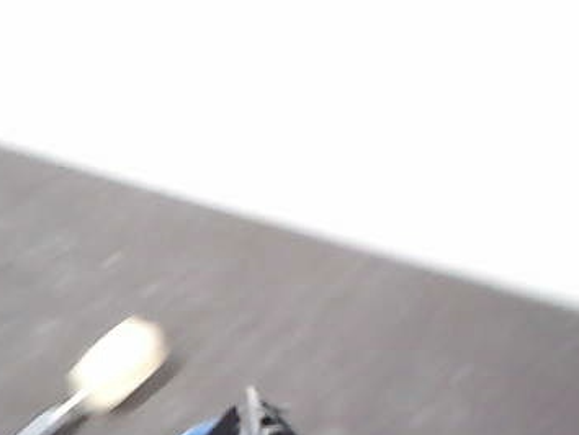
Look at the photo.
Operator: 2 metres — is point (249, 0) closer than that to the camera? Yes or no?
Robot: Yes
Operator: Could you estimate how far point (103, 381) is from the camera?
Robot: ~0.609 metres
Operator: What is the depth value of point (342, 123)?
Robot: ~0.855 metres
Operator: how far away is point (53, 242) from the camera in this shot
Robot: ~0.862 metres
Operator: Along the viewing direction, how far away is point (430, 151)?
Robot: ~0.828 metres
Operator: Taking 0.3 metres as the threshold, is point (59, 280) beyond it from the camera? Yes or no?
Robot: Yes
